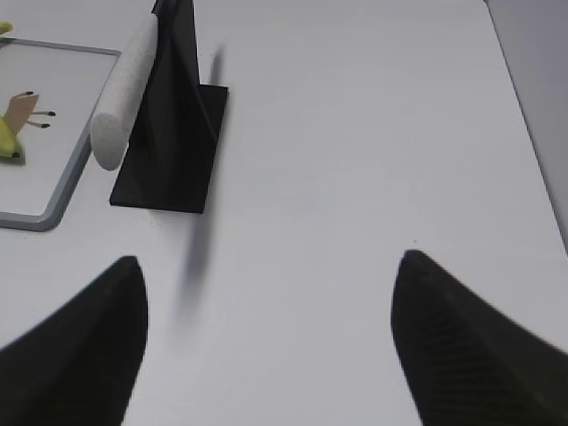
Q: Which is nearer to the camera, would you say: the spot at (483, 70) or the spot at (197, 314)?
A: The spot at (197, 314)
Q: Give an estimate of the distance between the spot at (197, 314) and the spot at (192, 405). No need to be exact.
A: 6cm
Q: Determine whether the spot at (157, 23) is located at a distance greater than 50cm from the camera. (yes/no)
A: No
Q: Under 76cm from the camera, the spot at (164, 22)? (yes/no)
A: Yes
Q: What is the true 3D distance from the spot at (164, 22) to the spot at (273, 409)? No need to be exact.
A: 28cm
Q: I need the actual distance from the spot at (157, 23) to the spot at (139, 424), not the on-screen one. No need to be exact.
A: 27cm
